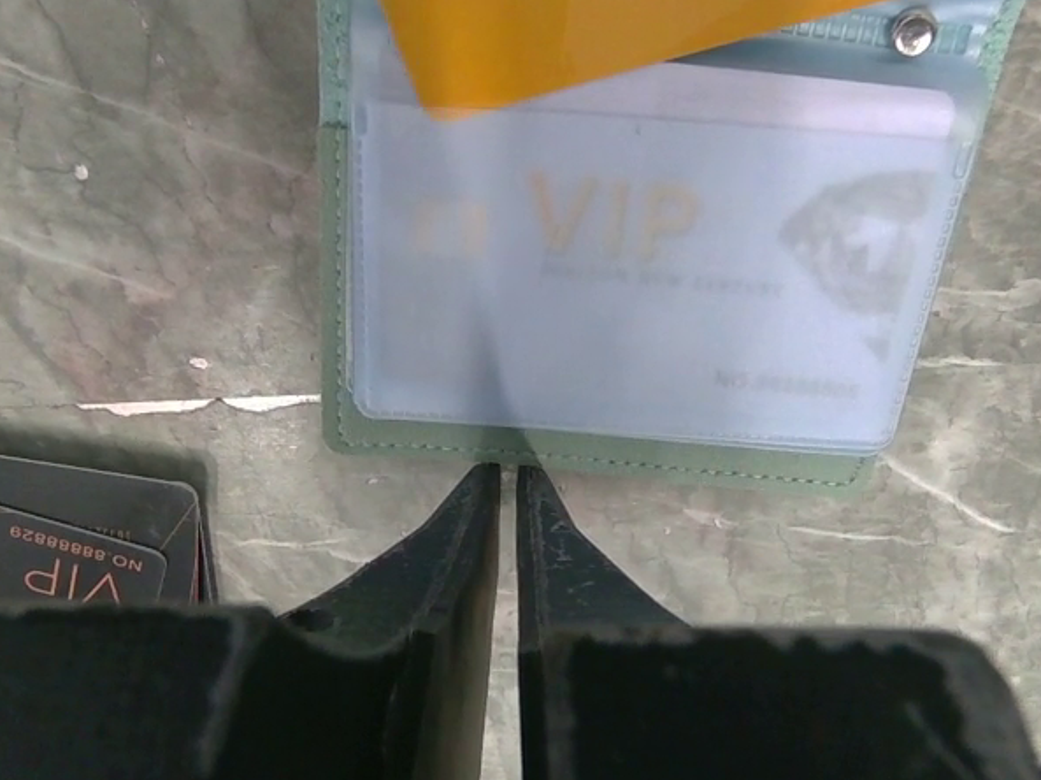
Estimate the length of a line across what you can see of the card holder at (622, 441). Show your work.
True size ≈ 10.0 cm
Edges: (325, 227), (954, 227)
Size in pixels = 954 - 325 = 629 px
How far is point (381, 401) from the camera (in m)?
0.135
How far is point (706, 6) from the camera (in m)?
0.105
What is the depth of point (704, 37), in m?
0.108
